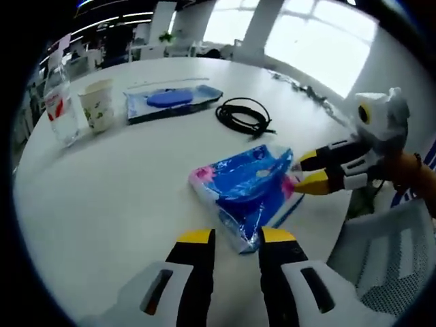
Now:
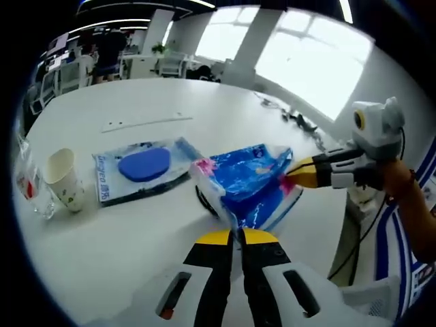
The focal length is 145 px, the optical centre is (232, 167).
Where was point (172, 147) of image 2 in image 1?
[192, 90]
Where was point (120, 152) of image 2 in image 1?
[147, 93]
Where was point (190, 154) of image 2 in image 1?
[209, 92]
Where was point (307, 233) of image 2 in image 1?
hidden
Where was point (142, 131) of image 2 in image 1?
[165, 85]
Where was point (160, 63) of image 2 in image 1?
[169, 50]
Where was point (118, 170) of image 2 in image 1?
[145, 104]
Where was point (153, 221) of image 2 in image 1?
[175, 130]
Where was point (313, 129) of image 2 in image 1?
[323, 99]
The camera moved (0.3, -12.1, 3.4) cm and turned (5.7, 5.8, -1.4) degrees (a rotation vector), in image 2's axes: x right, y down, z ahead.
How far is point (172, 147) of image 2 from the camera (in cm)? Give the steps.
Match in image 1: (192, 90)
Lens distortion: too large to triangulate
Depth by eye ≈ 29.3 cm
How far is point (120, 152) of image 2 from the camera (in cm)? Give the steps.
Match in image 1: (147, 93)
Lens distortion: too large to triangulate
Depth by eye ≈ 22.5 cm
